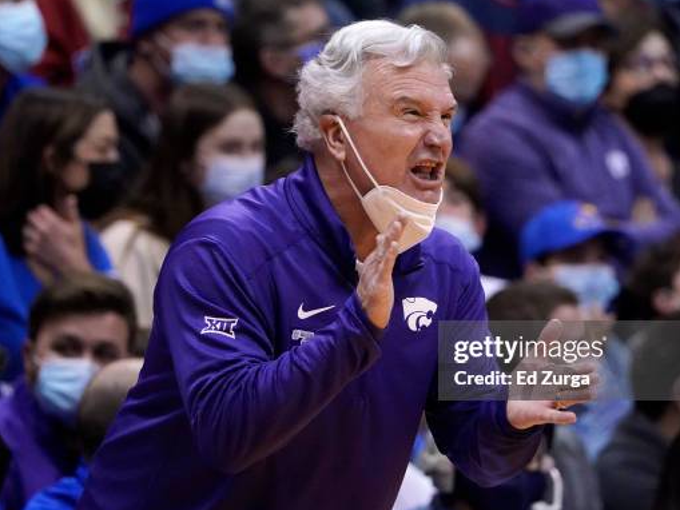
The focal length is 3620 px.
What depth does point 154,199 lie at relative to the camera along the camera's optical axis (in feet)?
42.2

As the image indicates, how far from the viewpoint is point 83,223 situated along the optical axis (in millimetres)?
12178

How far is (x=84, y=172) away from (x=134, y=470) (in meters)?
4.75

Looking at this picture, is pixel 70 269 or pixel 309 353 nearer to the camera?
pixel 309 353

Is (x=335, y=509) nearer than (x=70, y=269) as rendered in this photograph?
Yes

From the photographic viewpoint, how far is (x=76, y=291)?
10654mm

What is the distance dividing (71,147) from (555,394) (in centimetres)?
496

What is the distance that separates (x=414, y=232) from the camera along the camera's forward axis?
7.13 meters

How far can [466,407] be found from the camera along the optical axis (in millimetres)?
7685

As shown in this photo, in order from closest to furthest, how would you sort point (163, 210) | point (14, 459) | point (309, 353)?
point (309, 353) → point (14, 459) → point (163, 210)

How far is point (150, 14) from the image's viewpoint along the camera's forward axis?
14.6 m

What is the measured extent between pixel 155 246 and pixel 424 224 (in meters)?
5.46

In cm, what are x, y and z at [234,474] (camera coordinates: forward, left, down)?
(712, 21, 43)

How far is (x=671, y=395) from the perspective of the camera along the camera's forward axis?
28.1 ft

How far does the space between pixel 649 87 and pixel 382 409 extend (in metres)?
10.3

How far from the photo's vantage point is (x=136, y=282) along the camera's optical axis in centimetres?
1254

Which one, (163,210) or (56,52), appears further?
(56,52)

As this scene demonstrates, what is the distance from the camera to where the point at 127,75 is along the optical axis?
47.6 feet

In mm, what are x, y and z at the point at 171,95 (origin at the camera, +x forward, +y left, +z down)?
(14311, 666, -631)

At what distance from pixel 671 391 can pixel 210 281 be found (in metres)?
1.98

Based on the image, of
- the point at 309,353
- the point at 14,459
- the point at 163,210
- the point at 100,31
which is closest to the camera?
the point at 309,353

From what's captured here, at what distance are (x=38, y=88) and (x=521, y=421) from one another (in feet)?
17.0

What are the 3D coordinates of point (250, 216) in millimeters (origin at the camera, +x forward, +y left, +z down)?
(7392, 183, -78)
